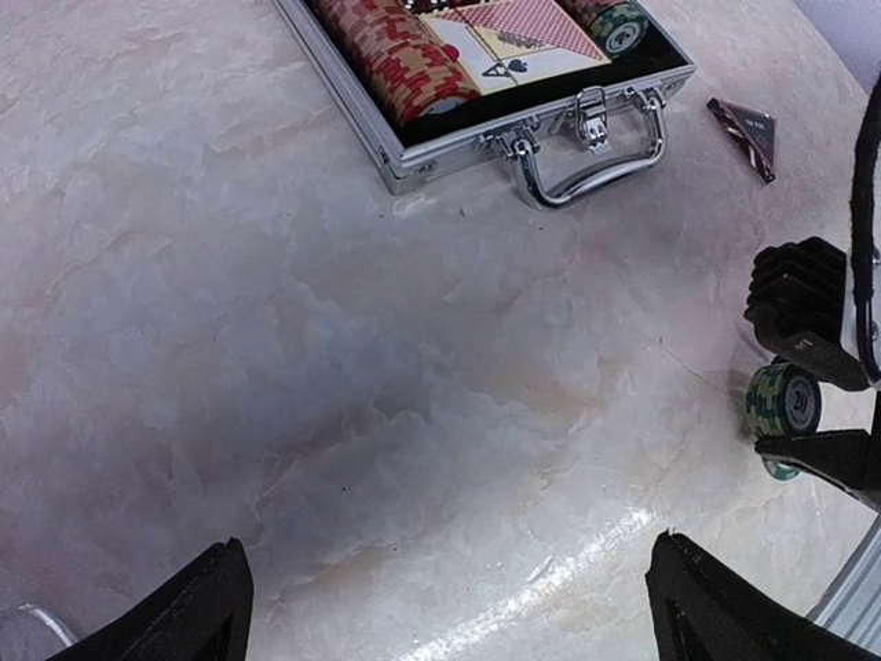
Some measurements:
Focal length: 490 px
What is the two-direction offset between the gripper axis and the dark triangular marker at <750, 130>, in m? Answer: right 0.211 / up 0.093
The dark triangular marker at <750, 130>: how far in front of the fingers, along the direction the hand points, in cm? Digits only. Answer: 23.7
